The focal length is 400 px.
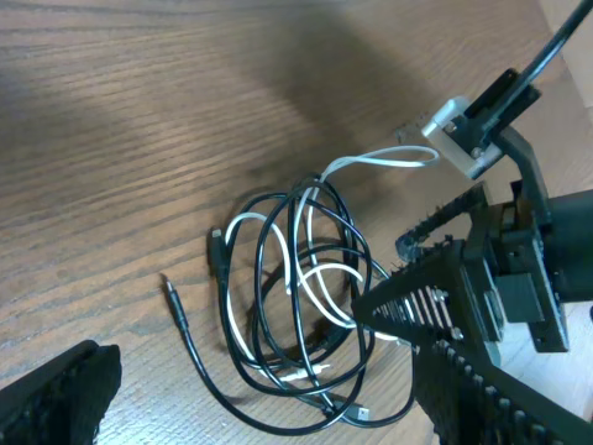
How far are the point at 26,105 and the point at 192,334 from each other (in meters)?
0.170

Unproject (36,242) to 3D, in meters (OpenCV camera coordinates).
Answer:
(-0.145, 0.011, 0.212)

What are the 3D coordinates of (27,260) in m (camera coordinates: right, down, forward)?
(-0.147, 0.021, 0.208)

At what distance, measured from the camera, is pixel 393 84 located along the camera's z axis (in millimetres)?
435

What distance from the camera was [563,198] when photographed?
0.716 feet

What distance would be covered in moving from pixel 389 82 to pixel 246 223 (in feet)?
0.801

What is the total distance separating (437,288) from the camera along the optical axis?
201mm

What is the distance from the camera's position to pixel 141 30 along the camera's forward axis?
0.908 ft

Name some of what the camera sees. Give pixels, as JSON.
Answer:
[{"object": "cables", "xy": [297, 284]}]

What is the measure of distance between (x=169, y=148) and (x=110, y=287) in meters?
0.100

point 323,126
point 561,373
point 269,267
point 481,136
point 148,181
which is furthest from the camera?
point 561,373

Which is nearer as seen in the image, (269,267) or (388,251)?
(269,267)

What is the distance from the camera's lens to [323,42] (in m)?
0.385

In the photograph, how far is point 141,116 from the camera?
0.264m

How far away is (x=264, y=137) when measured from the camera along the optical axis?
12.61 inches

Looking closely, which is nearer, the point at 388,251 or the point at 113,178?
the point at 113,178

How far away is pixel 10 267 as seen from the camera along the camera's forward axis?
20.3 cm

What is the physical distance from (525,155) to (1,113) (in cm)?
28.0
